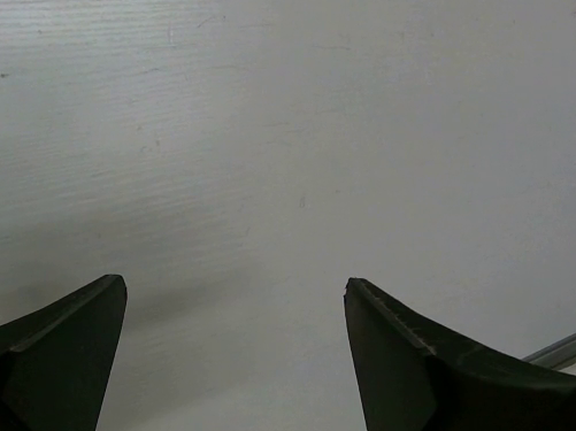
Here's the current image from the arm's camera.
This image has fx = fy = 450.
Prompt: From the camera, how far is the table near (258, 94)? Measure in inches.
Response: It's 10 inches away.

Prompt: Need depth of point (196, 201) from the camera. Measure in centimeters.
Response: Close to 25 centimeters.

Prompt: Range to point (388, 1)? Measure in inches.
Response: 11 inches, roughly.

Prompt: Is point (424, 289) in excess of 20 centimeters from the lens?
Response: Yep

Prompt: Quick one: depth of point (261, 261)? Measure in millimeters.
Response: Roughly 277 millimeters.

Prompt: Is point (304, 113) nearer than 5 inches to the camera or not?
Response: Nope

